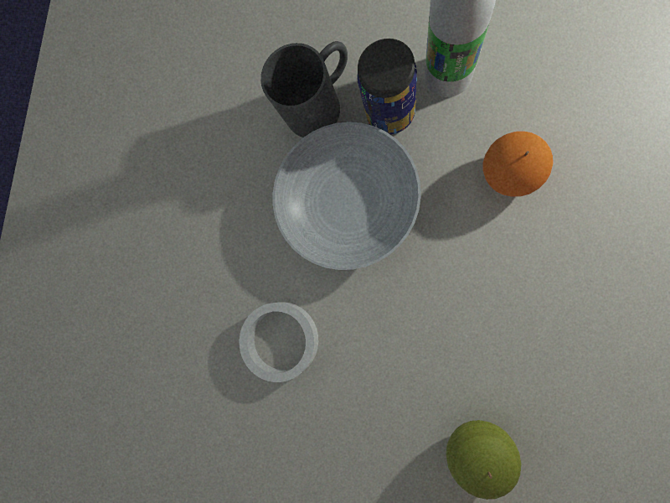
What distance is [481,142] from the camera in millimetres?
508

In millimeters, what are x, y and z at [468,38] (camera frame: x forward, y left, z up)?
(398, -130, 208)

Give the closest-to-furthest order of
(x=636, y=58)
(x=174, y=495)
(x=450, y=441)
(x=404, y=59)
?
(x=404, y=59), (x=450, y=441), (x=636, y=58), (x=174, y=495)

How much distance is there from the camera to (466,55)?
42.9cm

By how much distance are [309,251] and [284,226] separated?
0.146ft

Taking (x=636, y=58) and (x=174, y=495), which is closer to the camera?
(x=636, y=58)

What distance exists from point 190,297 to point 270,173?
201 millimetres

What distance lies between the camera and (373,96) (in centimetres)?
43.4

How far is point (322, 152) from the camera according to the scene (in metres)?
0.525

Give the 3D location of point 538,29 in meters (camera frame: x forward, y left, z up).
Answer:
(0.508, -0.253, 0.276)

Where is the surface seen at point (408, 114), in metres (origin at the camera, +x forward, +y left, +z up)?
(0.485, -0.087, 0.163)

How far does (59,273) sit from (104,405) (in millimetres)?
202

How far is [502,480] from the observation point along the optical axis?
40.9cm

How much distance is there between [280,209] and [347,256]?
10.2 cm

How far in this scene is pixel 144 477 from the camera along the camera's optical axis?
1.799ft

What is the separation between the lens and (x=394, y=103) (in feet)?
1.435

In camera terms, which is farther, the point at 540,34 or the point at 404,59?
the point at 540,34

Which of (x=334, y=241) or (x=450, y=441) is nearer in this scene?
(x=450, y=441)

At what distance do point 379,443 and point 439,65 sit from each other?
448 mm

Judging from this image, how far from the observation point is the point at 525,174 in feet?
1.429

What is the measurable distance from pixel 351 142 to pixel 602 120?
30.0 centimetres

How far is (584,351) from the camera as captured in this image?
1.534ft

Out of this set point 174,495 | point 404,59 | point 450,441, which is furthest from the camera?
point 174,495
